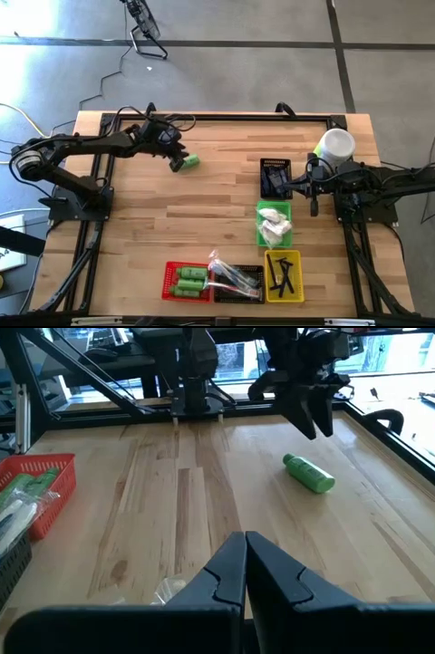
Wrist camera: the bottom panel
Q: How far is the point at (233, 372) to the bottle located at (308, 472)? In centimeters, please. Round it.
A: 356 centimeters.
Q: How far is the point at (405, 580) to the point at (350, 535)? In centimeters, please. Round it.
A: 8 centimeters.
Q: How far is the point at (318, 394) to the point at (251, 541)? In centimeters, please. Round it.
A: 42 centimeters.
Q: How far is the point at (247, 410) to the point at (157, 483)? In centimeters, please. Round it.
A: 33 centimeters.
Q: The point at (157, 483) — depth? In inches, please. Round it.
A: 20 inches.
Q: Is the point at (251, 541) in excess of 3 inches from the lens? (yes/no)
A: Yes.
